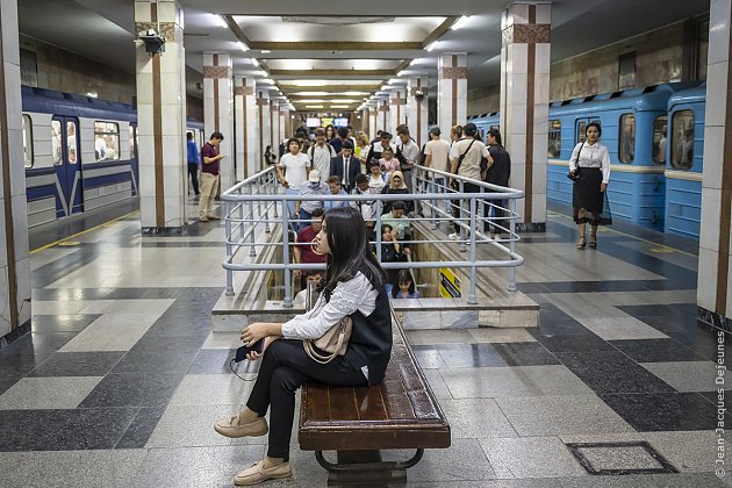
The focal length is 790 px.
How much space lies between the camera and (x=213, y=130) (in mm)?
20531

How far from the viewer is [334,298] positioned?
146 inches

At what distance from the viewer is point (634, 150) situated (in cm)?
1367

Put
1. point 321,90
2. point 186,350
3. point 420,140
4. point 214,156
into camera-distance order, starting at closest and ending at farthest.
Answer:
1. point 186,350
2. point 214,156
3. point 420,140
4. point 321,90

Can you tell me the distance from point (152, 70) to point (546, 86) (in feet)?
21.4

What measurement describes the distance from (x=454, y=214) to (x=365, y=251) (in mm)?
9000

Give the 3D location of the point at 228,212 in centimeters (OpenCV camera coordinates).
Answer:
(-127, -30, 730)

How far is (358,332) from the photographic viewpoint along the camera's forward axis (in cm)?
376

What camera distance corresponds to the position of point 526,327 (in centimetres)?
677

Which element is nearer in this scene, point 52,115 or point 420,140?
point 52,115

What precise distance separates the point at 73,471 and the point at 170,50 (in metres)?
10.1

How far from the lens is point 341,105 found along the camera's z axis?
54625mm

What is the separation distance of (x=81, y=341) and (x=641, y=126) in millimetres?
10387

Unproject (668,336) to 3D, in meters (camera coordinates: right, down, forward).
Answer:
(2.47, 0.75, 6.45)

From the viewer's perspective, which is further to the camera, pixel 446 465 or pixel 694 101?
pixel 694 101

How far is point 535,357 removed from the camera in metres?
5.88

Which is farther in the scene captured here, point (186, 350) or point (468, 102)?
point (468, 102)

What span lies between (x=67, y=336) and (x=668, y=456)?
473 cm

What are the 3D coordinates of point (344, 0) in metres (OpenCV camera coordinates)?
(-0.35, -3.98, 12.91)

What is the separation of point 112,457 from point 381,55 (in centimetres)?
1785

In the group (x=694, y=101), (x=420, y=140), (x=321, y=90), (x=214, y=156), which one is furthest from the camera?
(x=321, y=90)

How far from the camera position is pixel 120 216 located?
16.1 meters

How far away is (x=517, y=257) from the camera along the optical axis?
23.1 feet
